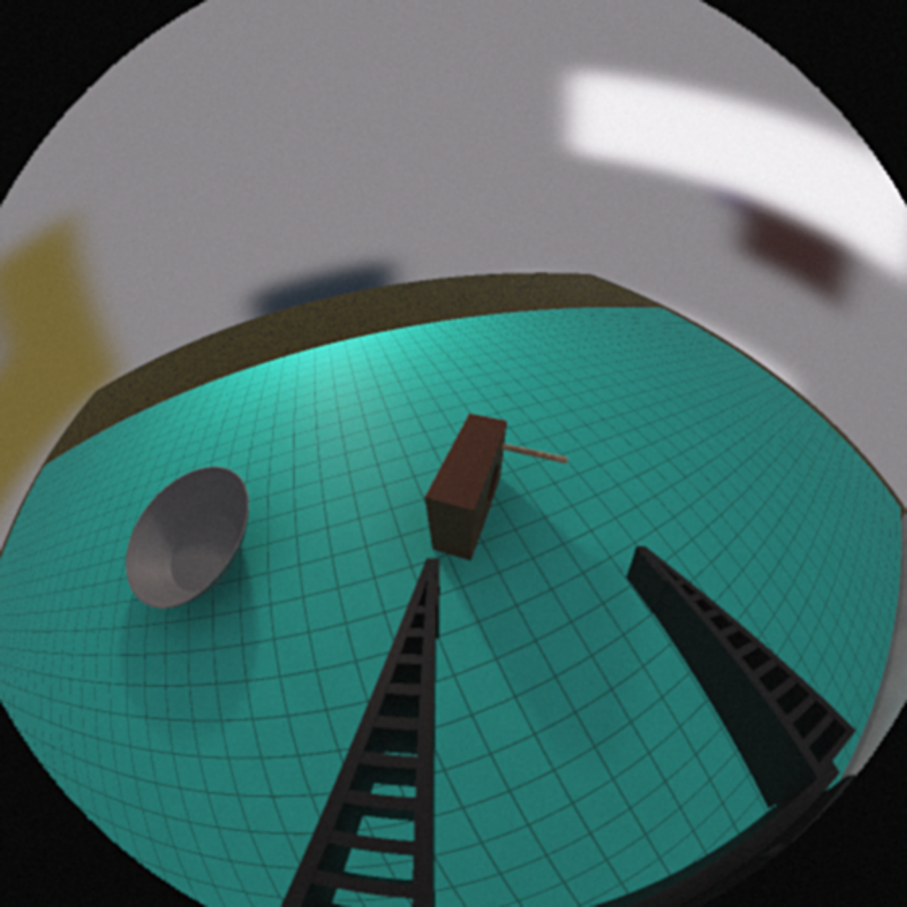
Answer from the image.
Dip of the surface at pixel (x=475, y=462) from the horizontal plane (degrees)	0 degrees
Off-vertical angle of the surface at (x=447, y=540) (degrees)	0 degrees
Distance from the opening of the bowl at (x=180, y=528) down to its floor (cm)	3.9 cm
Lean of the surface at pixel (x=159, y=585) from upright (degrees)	44 degrees
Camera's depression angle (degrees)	43 degrees
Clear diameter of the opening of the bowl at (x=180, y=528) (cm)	15.9 cm
